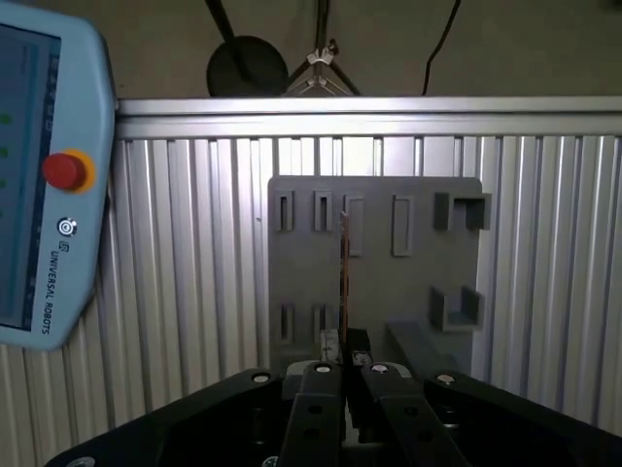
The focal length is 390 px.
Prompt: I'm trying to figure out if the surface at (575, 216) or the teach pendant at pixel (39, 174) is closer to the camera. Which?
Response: The teach pendant at pixel (39, 174).

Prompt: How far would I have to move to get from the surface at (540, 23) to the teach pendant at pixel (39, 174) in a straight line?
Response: 141.0 cm.

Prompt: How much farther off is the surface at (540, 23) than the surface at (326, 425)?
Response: 109.3 cm.

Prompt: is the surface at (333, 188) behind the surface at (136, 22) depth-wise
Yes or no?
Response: No.

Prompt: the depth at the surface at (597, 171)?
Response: 37.6 cm.

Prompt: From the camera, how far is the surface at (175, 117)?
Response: 36.4 cm.

